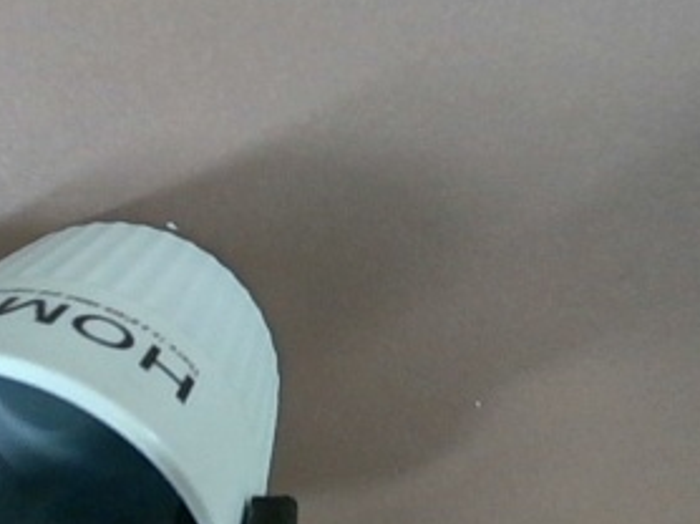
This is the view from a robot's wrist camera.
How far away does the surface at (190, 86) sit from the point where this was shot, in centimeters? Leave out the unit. 21.1
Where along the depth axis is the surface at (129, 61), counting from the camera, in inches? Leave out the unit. 8.3
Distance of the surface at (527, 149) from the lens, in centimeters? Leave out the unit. 21.3
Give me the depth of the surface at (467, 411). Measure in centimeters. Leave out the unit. 22.7
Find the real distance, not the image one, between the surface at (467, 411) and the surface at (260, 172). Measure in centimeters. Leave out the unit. 7.2
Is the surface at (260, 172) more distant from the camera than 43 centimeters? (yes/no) No
